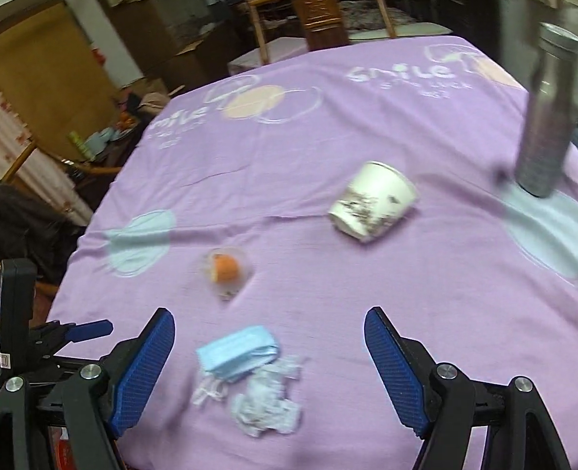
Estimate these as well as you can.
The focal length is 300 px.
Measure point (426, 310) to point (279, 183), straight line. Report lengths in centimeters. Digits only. 26.7
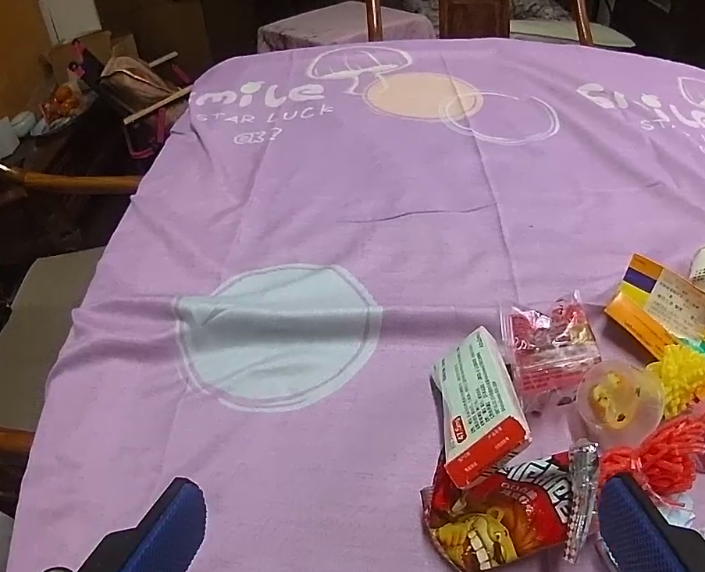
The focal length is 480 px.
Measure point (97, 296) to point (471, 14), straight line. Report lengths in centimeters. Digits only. 112.3
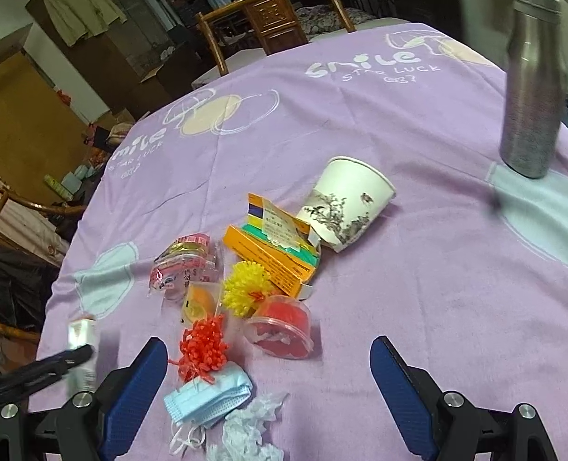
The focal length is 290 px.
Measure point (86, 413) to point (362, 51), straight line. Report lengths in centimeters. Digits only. 69.7
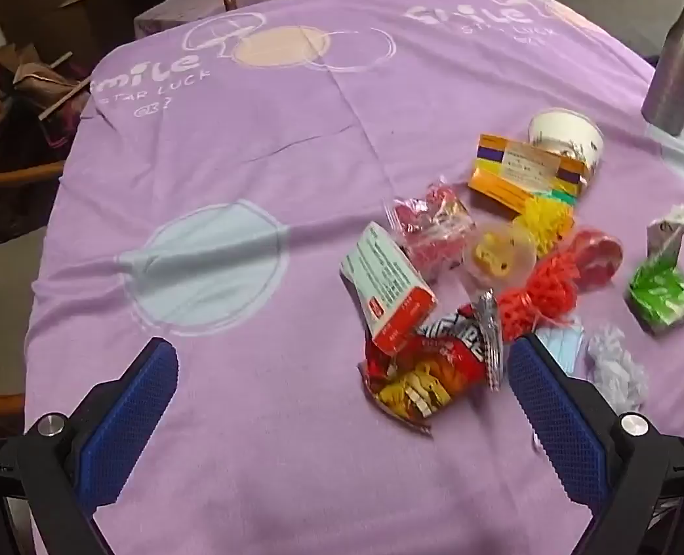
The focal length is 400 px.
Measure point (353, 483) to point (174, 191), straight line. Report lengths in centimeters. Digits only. 34.2
